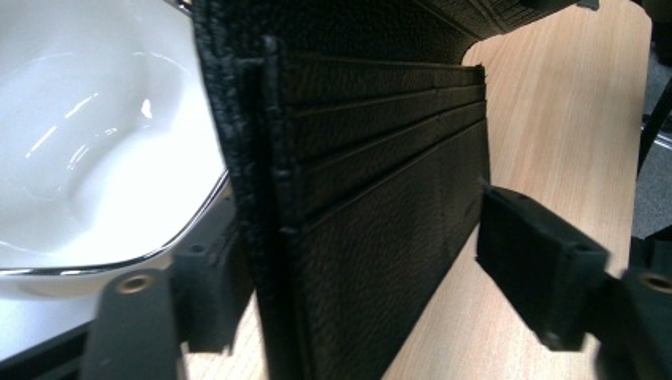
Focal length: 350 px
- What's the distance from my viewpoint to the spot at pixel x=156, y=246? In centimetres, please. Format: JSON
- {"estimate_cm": 17.6}
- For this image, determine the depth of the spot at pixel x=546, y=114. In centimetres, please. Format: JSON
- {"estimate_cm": 26.0}
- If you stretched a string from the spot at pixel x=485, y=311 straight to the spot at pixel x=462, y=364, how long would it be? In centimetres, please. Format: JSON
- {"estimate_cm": 3.3}
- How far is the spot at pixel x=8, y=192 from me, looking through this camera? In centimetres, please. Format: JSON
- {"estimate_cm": 15.9}
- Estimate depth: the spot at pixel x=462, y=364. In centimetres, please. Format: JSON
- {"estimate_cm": 18.4}
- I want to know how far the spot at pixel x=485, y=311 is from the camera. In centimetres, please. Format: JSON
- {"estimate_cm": 19.7}
